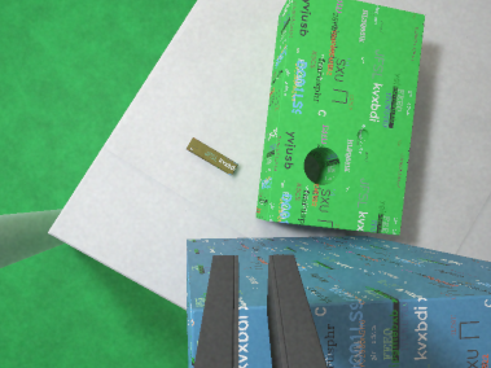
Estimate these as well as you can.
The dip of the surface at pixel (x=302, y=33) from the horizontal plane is 0°.
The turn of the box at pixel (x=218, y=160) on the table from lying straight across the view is 30°.
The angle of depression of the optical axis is 81°.
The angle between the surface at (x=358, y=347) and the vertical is 90°.
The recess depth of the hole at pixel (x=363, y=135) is 0.4 cm.
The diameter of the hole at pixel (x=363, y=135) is 1.1 cm.
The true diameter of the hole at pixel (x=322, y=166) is 3.4 cm.
